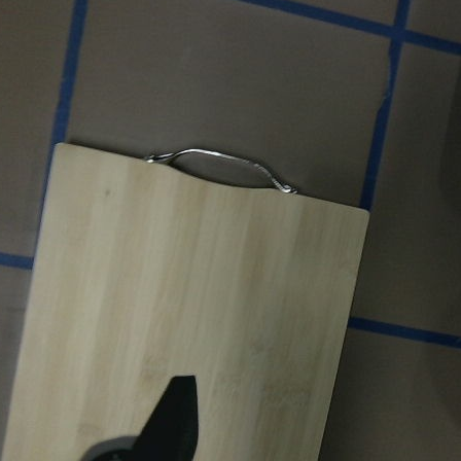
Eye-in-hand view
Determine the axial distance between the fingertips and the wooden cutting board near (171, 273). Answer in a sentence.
In the gripper's forward direction, the gap from the tips to the wooden cutting board near (171, 273) measures 8.1 inches.

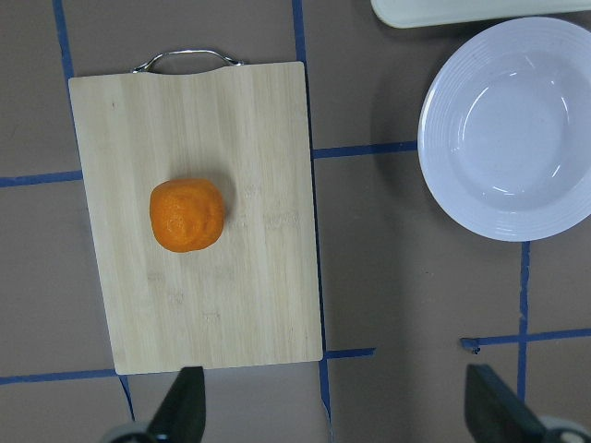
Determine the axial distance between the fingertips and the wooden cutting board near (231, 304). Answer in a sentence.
In the gripper's forward direction, the gap from the tips to the wooden cutting board measures 12.6 inches.

